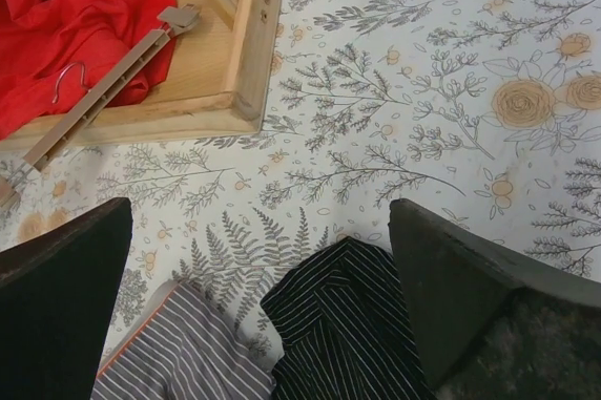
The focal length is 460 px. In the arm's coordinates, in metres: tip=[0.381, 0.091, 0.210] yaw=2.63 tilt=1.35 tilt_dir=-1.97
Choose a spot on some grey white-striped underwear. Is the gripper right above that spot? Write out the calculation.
Grey white-striped underwear: pixel (181, 360)
Spot straight below the gripper: (385, 289)
Error right in the image ≈ -0.155 m
Error up in the image ≈ -0.042 m
Image right, in the arm's axes = (cos(yaw), sin(yaw)) = (cos(2.63), sin(2.63)) = (-0.872, 0.490)
Image up, in the arm's axes = (-sin(yaw), cos(yaw)) = (-0.490, -0.872)
Move = error right × image right + error up × image up = -0.155 × (-0.872, 0.490) + (-0.042) × (-0.490, -0.872) = (0.156, -0.039) m
New position = tip + move = (0.381, 0.091) + (0.156, -0.039) = (0.537, 0.052) m
Length of the move = √(0.156² + (-0.039)²) = 0.161 m
Lined up (within 0.02 m)? 0.161 ≥ 0.02, so no
